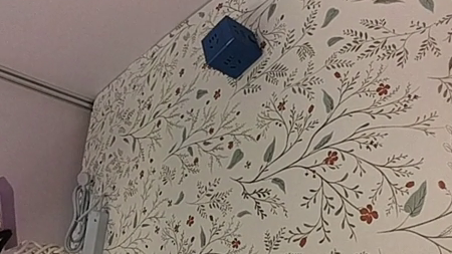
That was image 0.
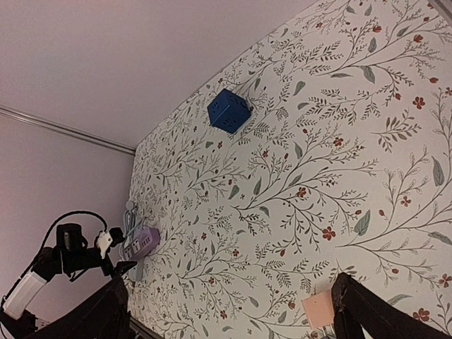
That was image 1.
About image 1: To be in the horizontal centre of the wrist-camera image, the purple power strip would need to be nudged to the right.
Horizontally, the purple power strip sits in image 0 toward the left.
